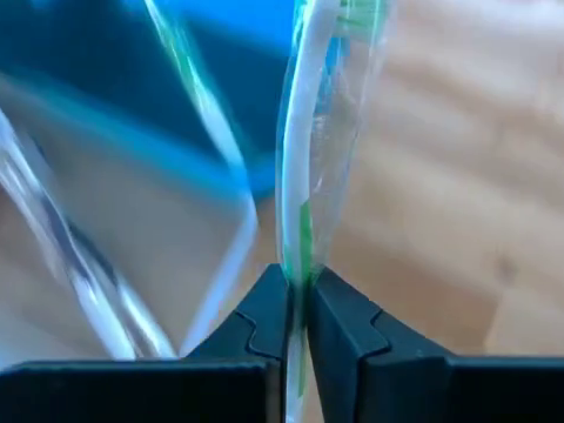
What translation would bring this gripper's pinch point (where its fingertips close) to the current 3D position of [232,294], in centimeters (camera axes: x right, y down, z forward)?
(-3.6, 3.2, 12.1)

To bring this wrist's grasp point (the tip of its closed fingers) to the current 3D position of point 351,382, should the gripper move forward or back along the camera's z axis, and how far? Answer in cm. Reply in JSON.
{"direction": "back", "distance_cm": 4.6}

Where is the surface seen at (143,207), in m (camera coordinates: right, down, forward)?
(-0.091, -0.003, 0.246)

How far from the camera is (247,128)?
254 millimetres

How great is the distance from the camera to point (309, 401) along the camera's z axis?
214mm

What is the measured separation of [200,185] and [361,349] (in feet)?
0.665

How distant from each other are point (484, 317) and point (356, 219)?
0.305 ft

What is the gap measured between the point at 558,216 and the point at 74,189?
0.312 m

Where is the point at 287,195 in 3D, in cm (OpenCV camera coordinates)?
(0.1, -0.4, 9.8)

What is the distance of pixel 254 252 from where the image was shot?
239 millimetres

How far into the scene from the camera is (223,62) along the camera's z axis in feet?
0.880

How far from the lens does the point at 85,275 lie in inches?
9.04

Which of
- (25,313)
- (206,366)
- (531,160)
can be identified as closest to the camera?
(206,366)

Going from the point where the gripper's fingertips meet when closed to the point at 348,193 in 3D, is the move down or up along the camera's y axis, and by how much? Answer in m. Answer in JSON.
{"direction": "up", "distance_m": 0.030}

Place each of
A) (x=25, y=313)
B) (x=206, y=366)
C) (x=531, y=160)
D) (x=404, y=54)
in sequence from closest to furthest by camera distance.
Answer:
(x=206, y=366) < (x=25, y=313) < (x=531, y=160) < (x=404, y=54)

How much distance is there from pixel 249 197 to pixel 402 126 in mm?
114

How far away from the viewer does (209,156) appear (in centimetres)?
24.6

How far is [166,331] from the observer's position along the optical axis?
0.224 metres

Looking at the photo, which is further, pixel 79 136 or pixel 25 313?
pixel 79 136

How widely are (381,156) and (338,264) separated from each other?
0.078m

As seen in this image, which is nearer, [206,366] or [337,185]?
[206,366]

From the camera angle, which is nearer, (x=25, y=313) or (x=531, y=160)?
(x=25, y=313)

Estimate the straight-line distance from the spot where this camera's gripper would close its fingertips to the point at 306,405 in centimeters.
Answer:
13.8

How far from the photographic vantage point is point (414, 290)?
0.761ft

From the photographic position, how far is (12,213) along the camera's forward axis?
24.3 centimetres

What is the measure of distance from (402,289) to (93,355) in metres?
0.189

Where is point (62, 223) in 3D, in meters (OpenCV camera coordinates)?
(-0.143, 0.008, 0.241)
